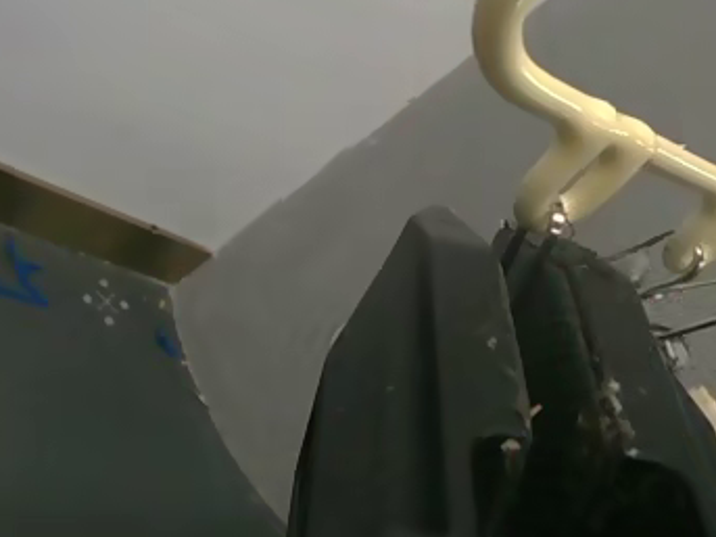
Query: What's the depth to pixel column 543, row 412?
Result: approximately 71 millimeters
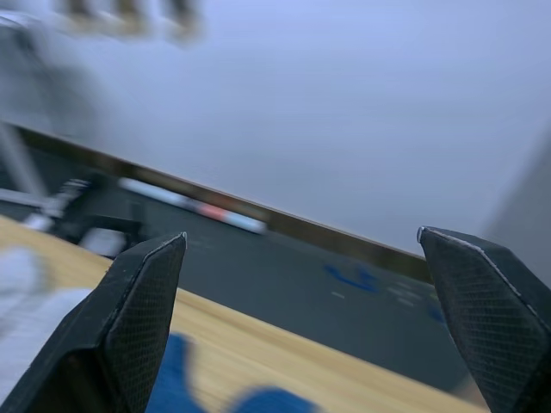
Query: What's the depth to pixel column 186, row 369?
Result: approximately 239 millimeters
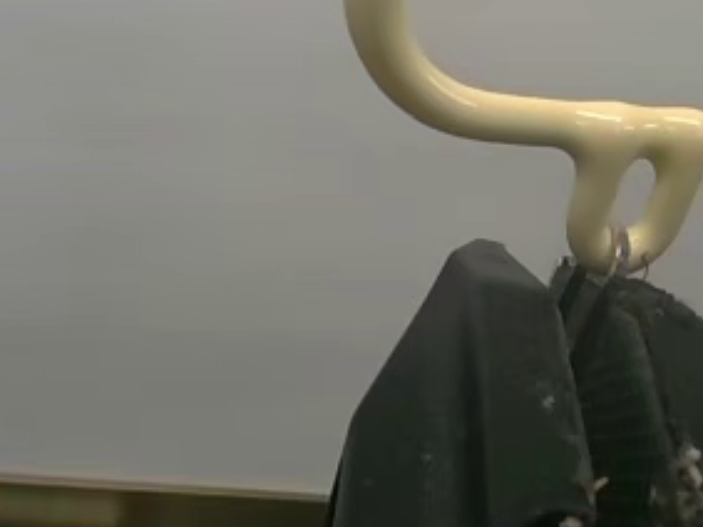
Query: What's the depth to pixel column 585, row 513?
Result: approximately 62 millimeters
